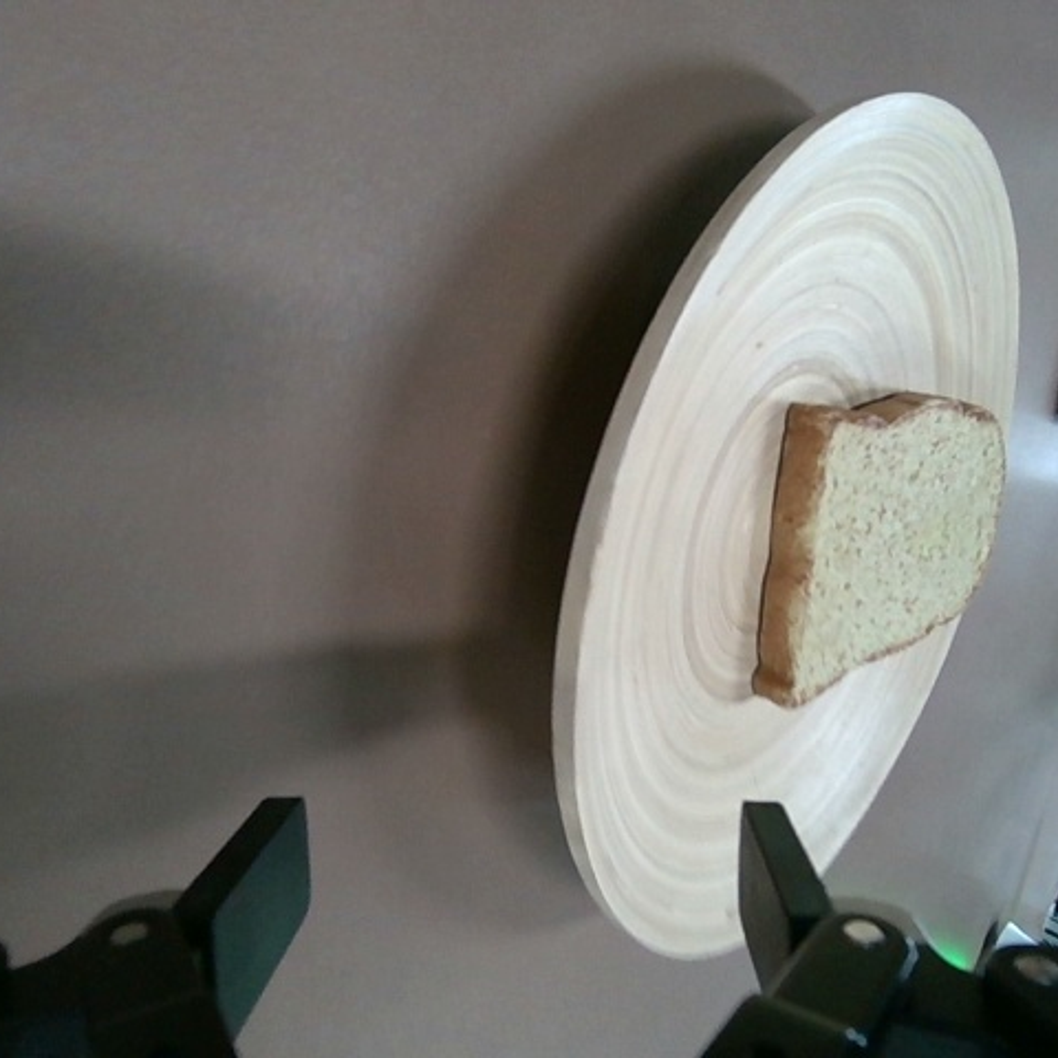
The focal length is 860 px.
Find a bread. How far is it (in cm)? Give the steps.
Position in the image: (889, 486)
Opposite edges: (867, 661), (901, 395)
Size in the image = sqrt((901 - 867)**2 + (661 - 395)**2) = 268 px
True size ~ 11.2 cm
Distance = focal length * true size / size in the image = 860 * 11.2 / 268 = 35.9 cm
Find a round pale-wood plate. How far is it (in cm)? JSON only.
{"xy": [856, 274], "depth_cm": 30.1}
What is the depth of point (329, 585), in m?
0.197
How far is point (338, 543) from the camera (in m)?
0.196
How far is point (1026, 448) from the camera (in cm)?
62.0
